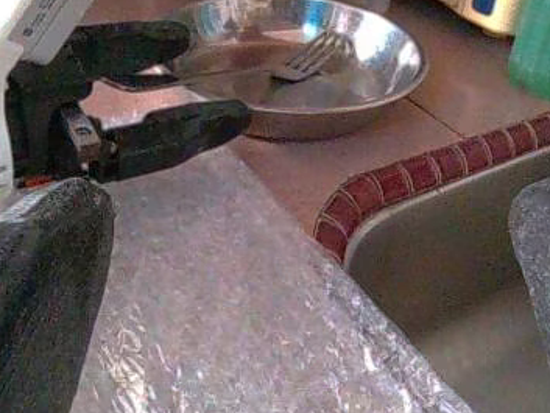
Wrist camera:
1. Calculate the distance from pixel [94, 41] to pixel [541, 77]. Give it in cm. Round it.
Close to 26 centimetres.
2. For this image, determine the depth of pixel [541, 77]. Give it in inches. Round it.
About 15 inches.
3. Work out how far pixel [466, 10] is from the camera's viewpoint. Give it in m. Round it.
Roughly 0.42 metres from the viewpoint.
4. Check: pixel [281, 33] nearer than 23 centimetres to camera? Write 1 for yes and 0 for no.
0
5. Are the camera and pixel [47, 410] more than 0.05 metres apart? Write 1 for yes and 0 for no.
1
